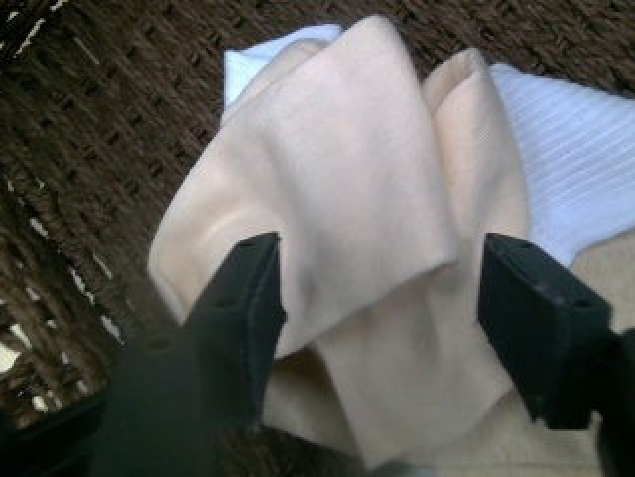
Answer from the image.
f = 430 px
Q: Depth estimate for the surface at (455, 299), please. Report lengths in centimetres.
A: 11.7
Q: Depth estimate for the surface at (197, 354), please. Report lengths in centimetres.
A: 6.6
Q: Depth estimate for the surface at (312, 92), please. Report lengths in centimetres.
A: 12.9
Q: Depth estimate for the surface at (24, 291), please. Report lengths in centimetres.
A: 14.5
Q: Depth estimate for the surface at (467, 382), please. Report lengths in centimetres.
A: 11.5
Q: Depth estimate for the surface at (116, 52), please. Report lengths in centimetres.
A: 19.0
